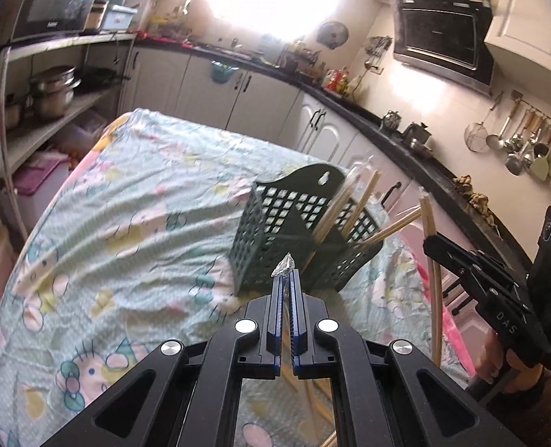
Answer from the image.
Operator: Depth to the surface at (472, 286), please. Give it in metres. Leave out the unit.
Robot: 0.121
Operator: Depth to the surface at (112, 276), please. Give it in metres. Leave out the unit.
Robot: 0.224
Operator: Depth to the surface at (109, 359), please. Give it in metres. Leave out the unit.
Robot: 0.159
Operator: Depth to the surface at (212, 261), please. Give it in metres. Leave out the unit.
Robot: 0.307
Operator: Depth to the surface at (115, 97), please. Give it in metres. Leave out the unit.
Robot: 1.172
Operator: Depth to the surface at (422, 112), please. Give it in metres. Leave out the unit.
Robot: 1.186
